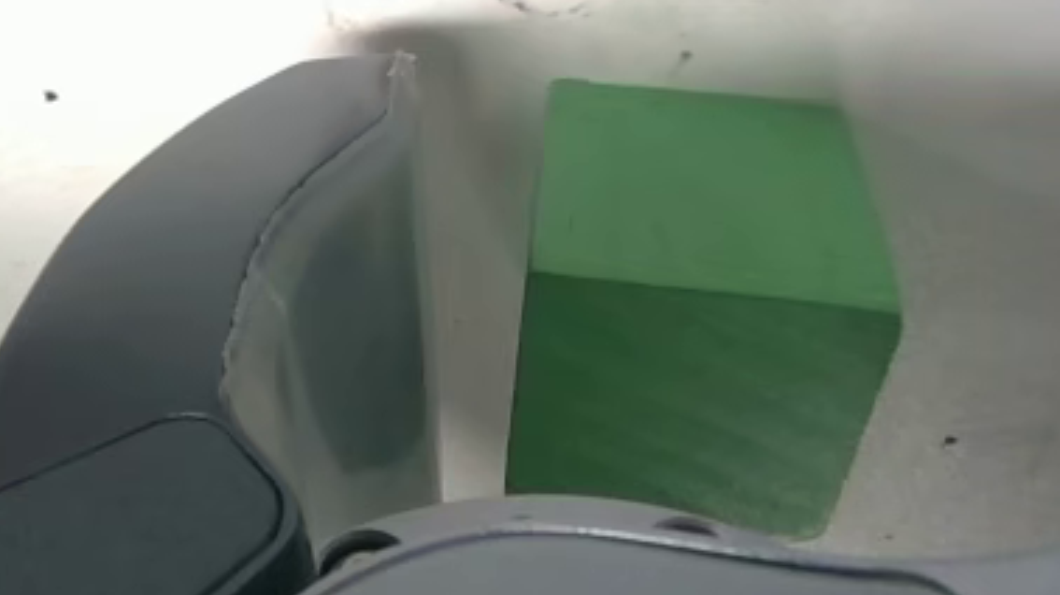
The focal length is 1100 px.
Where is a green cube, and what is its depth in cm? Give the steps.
Pixel: (705, 293)
Endpoints: (528, 287), (898, 330)
Apparent size = √((898 − 528)² + (330 − 287)²) = 372 px
Real size ≈ 3.7 cm
Distance = focal length × real size / apparent size = 1100 × 3.7 / 372 = 10.9 cm
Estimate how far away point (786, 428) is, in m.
0.118
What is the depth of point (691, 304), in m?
0.112
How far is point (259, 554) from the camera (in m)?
0.066
